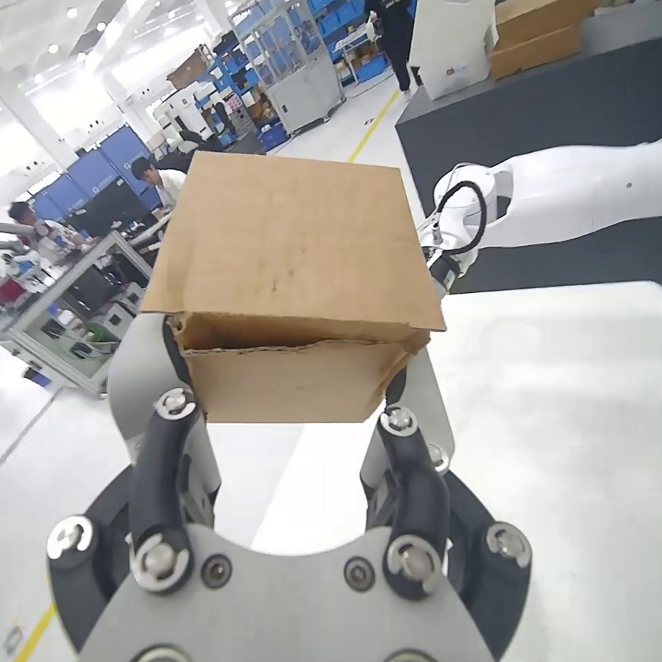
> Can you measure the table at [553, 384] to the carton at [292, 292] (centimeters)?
That's roughly 61.8 cm.
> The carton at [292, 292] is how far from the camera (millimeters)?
Estimated at 94 mm.
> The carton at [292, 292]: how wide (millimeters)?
About 85 mm across.
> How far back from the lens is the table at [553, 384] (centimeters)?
Approximately 53.0 cm.
